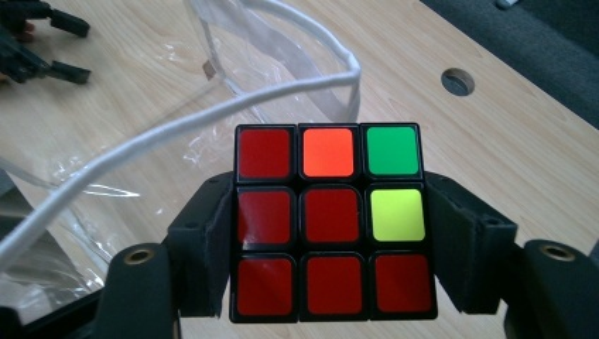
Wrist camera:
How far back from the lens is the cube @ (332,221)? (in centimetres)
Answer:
about 8.8 centimetres
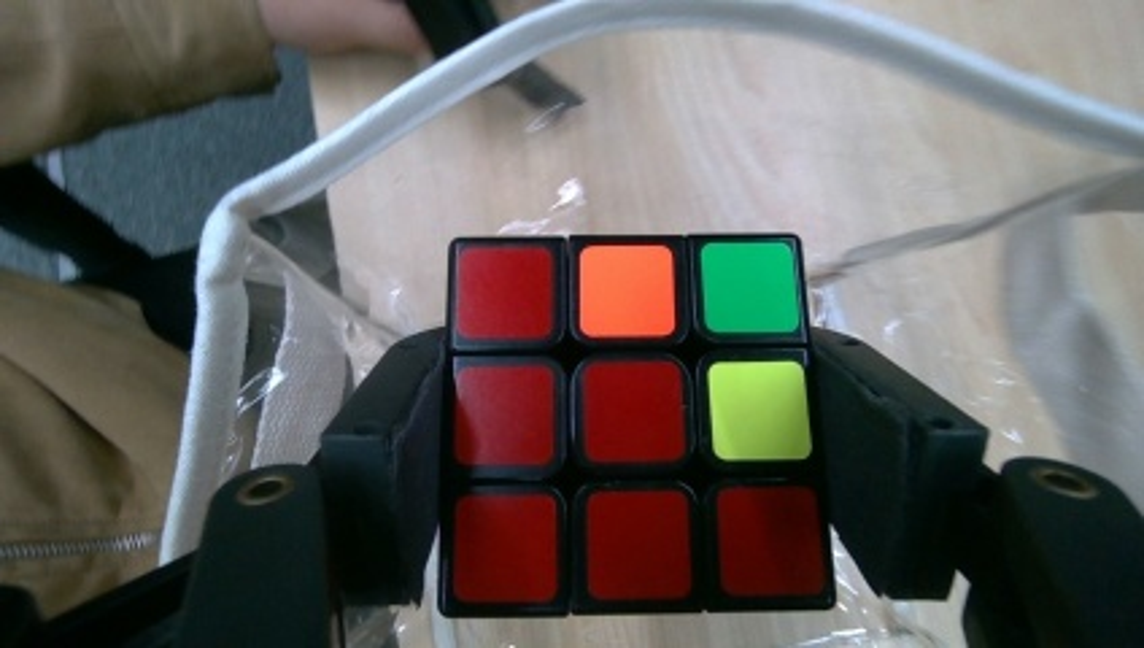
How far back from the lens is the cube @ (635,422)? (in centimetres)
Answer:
about 8.8 centimetres
